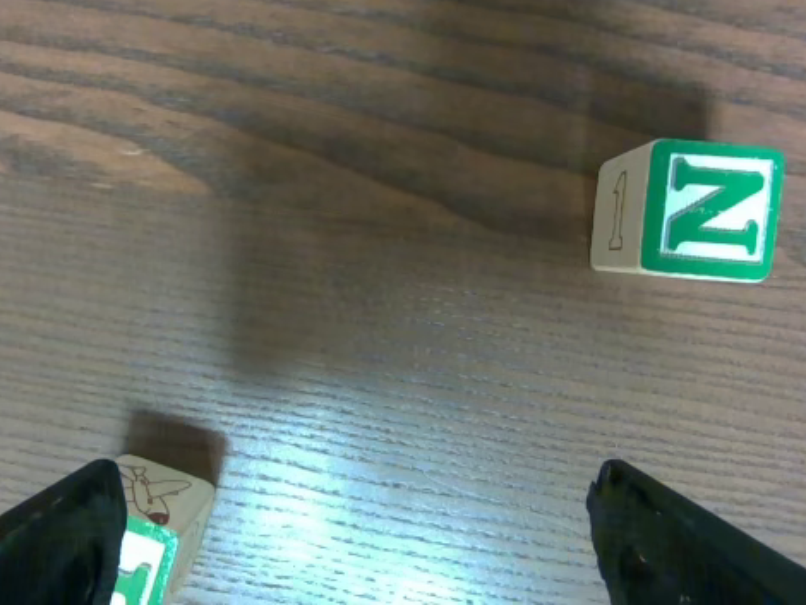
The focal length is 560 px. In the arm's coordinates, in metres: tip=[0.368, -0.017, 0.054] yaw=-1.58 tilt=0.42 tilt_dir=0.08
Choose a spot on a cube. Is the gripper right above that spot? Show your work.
Cube: at (688, 194)
Spot straight below the gripper: (357, 409)
Gap right in the picture ≈ 0.073 m
Gap up in the picture ≈ 0.057 m
Picture right, in the arm's axes = (cos(yaw), sin(yaw)) = (cos(-1.58), sin(-1.58)) = (-0.009, -1.000)
Picture up, in the arm's axes = (-sin(yaw), cos(yaw)) = (1.000, -0.009)
Move = gap right · picture right + gap up · picture up = 0.073 · (-0.009, -1.000) + 0.057 · (1.000, -0.009) = (0.056, -0.074) m
Goal = tip + move = (0.368, -0.017) + (0.056, -0.074) = (0.424, -0.091) m
Length of the move = √(0.056² + (-0.074)²) = 0.093 m
Lined up (within 0.02 m)? 0.093 ≥ 0.02, so no
